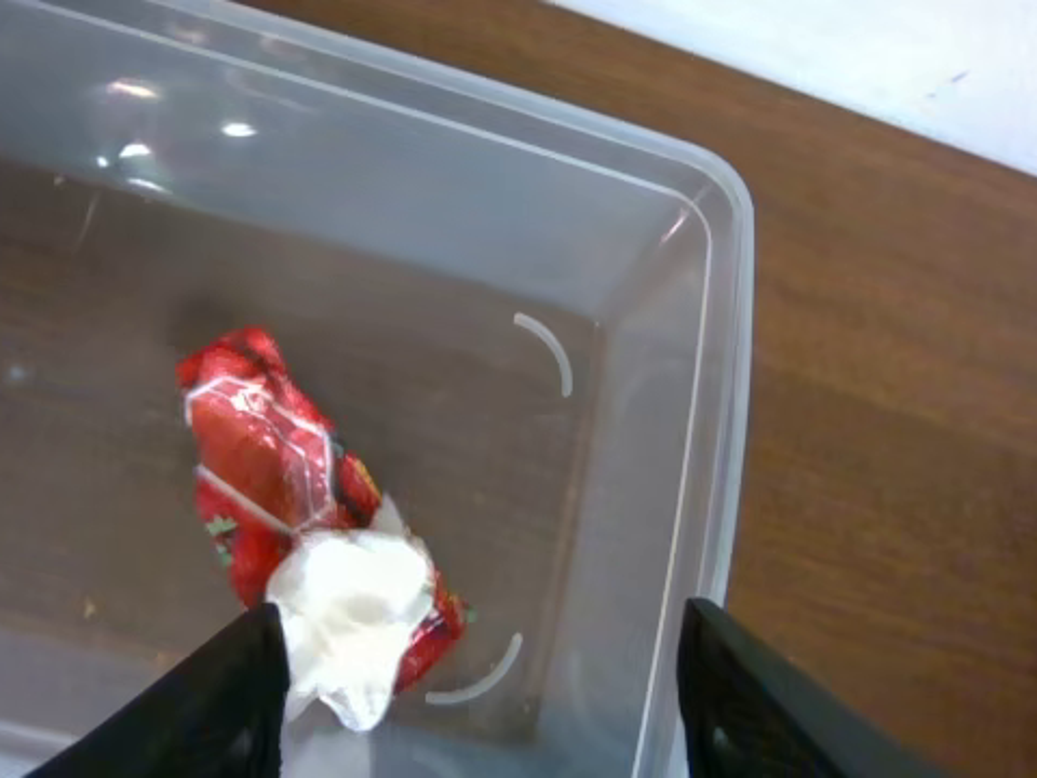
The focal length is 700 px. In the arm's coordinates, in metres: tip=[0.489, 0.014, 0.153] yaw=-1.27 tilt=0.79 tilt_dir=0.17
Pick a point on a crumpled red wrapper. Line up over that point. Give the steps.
Crumpled red wrapper: pixel (262, 441)
Going straight down, the gripper lands at: (421, 633)
Offset right in the image ≈ -0.052 m
Offset up in the image ≈ 0.053 m
Image right, in the arm's axes = (cos(yaw), sin(yaw)) = (cos(-1.27), sin(-1.27)) = (0.296, -0.955)
Image up, in the arm's axes = (-sin(yaw), cos(yaw)) = (0.955, 0.296)
Move = offset right × image right + offset up × image up = -0.052 × (0.296, -0.955) + 0.053 × (0.955, 0.296) = (0.035, 0.065) m
Goal = tip + move = (0.489, 0.014) + (0.035, 0.065) = (0.524, 0.079) m
Length of the move = √(0.035² + 0.065²) = 0.074 m
Lined up to begin with (within 0.02 m)? 0.074 ≥ 0.02, so no
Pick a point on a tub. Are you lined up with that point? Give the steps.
Tub: pixel (662, 370)
Going straight down, the gripper lands at: (421, 633)
Offset right in the image ≈ 0.065 m
Offset up in the image ≈ 0.076 m
Image right, in the arm's axes = (cos(yaw), sin(yaw)) = (cos(-1.27), sin(-1.27)) = (0.296, -0.955)
Image up, in the arm's axes = (-sin(yaw), cos(yaw)) = (0.955, 0.296)
Move = offset right × image right + offset up × image up = 0.065 × (0.296, -0.955) + 0.076 × (0.955, 0.296) = (0.092, -0.040) m
Goal = tip + move = (0.489, 0.014) + (0.092, -0.040) = (0.581, -0.026) m
Length of the move = √(0.092² + (-0.040)²) = 0.100 m
Lined up (within 0.02 m)? 0.100 ≥ 0.02, so no
